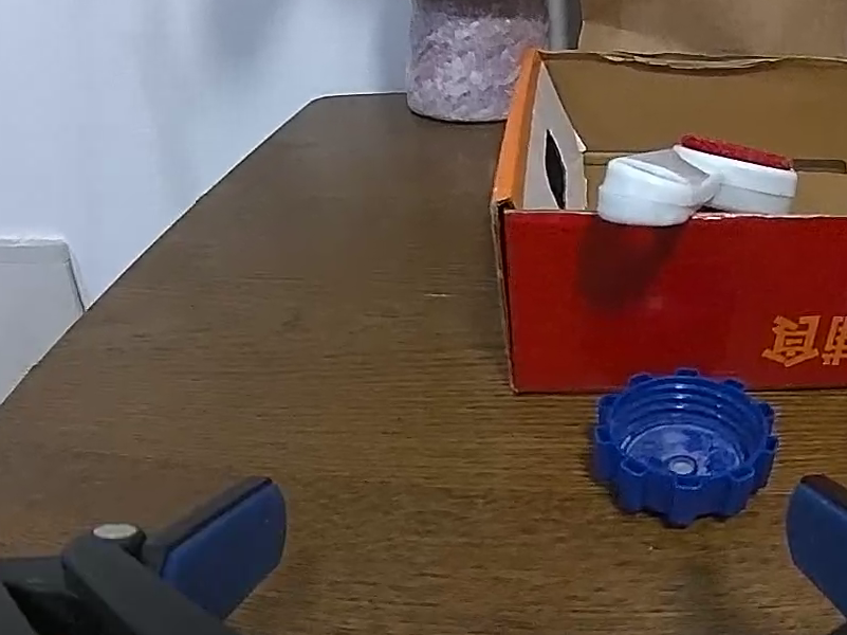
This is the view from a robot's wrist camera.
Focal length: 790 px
- To head to the red cardboard box at (815,295), should the blue ridged cap at (686,449) move down or up in the image?
= up
- What horizontal direction, left or right, takes the blue ridged cap at (686,449) to the red cardboard box at (815,295) in this picture?
= right
- Is the blue ridged cap at (686,449) too wide for the fingers, given they open to 0.04 m?
= Yes.
